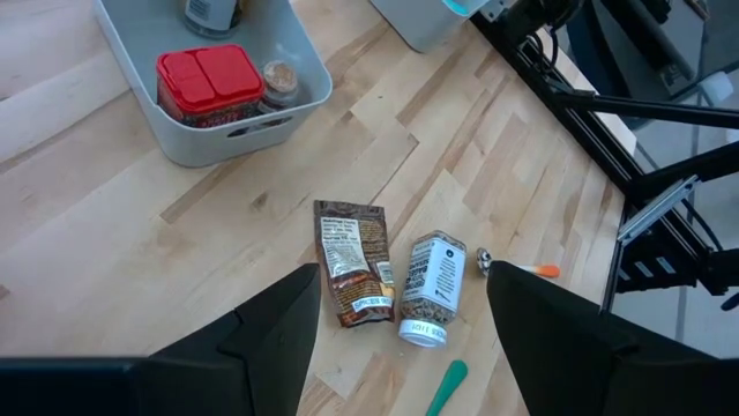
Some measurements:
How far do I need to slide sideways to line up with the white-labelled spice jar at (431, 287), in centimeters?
right: 4.4

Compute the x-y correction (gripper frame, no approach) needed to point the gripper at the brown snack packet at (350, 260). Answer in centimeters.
left: 3.2 and down: 10.8

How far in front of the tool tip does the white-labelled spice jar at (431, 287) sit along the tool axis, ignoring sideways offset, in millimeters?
210

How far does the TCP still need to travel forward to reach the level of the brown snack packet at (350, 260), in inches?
8.6

